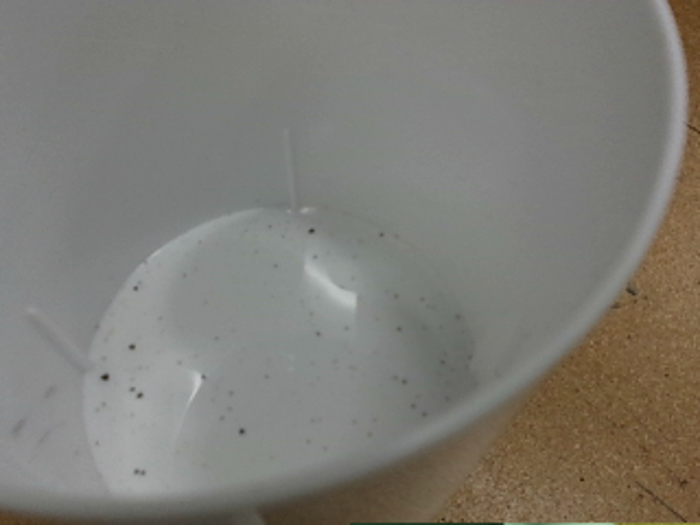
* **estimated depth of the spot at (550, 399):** 0.311 m
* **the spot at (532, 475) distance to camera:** 0.295 m
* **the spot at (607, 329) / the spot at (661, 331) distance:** 0.026 m
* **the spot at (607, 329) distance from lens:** 0.327 m
